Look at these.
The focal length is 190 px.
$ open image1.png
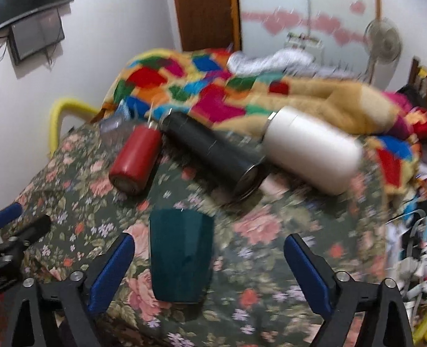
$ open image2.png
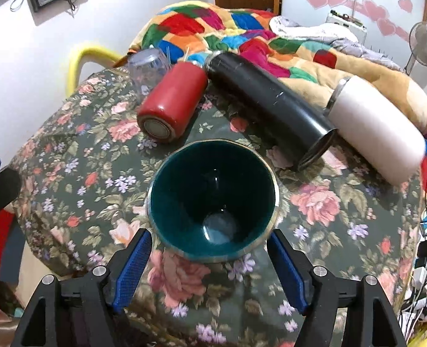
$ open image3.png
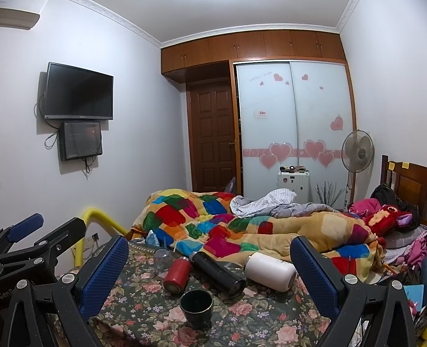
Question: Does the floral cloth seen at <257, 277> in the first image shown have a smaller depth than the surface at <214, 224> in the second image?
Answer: nope

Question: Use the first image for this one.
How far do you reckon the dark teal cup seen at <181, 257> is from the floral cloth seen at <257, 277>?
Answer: approx. 9.5 cm

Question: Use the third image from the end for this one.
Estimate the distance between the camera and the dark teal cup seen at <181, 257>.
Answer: approx. 15.4 cm

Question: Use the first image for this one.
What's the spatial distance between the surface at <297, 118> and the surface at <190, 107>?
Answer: approx. 45.4 cm

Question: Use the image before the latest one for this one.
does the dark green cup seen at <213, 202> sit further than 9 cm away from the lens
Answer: yep

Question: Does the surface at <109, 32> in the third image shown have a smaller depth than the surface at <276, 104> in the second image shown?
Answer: nope

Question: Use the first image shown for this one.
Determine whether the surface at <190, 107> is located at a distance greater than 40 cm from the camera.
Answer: yep

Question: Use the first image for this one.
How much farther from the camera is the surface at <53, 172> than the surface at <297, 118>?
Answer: approx. 15.6 cm

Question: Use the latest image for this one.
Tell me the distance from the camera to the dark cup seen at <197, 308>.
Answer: approx. 37.3 cm

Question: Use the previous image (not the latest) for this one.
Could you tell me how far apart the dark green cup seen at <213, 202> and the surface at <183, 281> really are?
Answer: approx. 7.9 cm

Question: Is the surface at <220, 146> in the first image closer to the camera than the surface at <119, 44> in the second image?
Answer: yep

